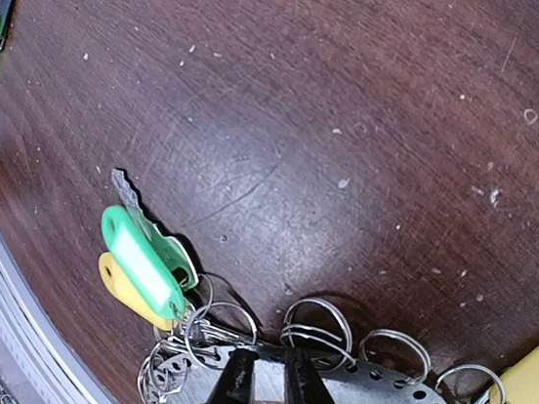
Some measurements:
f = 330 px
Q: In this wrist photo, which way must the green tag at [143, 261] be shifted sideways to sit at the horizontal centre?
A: right
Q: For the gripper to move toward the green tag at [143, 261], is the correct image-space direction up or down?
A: up
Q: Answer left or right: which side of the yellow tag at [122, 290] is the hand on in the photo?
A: right
